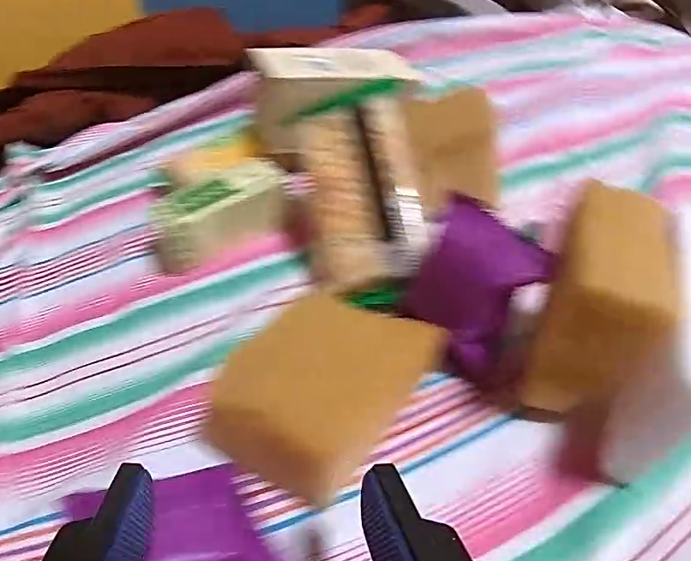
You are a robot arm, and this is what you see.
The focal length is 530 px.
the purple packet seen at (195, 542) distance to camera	13.4 cm
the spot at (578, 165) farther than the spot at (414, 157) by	5.4 cm
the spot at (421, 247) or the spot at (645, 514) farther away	the spot at (421, 247)
